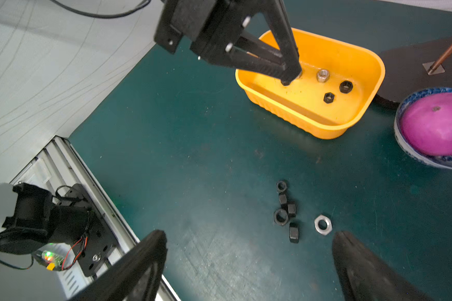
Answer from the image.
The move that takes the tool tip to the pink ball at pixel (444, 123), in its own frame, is 0.253 m to the right, 0.010 m up and 0.148 m forward.
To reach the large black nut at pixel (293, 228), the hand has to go right.
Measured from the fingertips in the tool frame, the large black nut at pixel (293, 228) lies 0.072 m to the right, 0.140 m down and 0.122 m forward.
